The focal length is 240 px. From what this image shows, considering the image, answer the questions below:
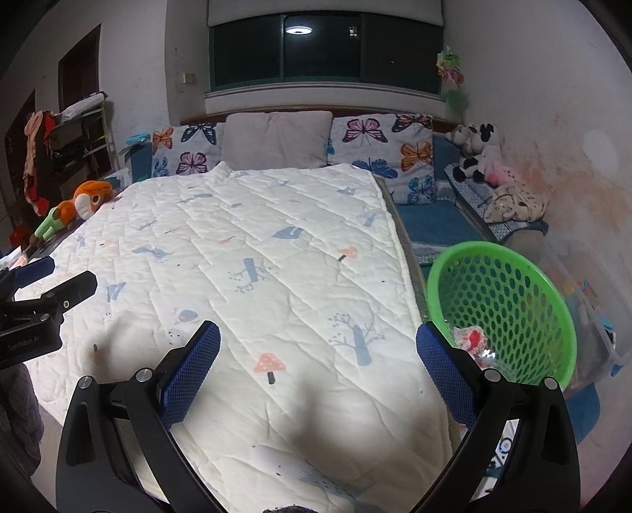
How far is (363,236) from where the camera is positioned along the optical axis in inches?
14.02

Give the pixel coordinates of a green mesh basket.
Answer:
(509, 304)

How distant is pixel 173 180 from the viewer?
0.616 m

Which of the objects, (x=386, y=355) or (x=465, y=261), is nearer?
(x=386, y=355)

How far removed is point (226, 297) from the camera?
263 millimetres

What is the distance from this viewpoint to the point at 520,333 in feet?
1.005

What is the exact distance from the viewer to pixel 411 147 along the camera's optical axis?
1086mm

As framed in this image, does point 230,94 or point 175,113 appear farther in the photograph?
point 230,94

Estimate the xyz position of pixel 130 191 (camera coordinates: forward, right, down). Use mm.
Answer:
(581, -589, -199)

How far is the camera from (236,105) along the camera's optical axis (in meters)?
1.726

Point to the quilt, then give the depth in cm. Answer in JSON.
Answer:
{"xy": [256, 253], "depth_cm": 32.8}

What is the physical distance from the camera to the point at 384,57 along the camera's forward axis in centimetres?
148.2

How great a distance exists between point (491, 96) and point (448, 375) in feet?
5.314

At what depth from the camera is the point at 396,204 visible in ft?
3.866

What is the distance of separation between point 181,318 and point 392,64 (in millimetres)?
2244

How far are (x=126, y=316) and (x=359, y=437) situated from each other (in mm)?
288

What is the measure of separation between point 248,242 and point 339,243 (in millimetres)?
134

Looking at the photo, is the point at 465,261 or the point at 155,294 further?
the point at 465,261

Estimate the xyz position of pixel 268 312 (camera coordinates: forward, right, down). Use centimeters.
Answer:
(24.7, -5.2, 6.0)
